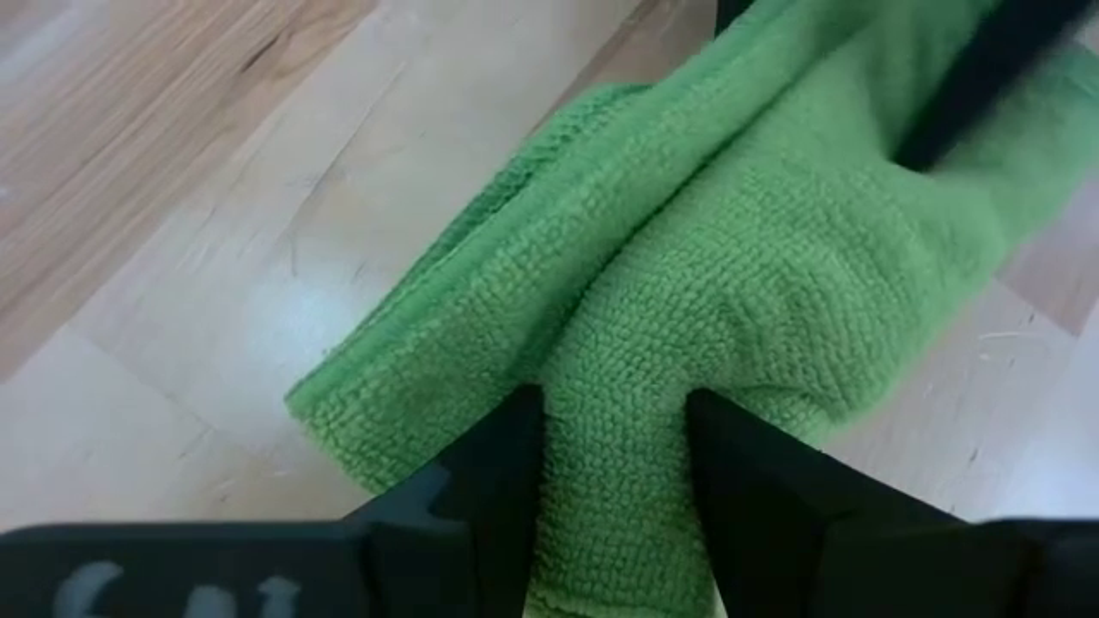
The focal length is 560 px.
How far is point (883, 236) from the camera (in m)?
0.104
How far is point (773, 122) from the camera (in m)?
0.111
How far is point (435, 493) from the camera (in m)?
0.064
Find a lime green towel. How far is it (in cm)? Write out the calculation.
Location: (699, 246)
Opposite edges: (553, 119), (876, 401)
Size in the image = √((876 − 553)² + (401 − 119)²) = 429 px
True size ≈ 8.2 cm
Distance from the camera = focal length × true size ÷ size in the image = 560 × 8.2 ÷ 429 = 10.7 cm
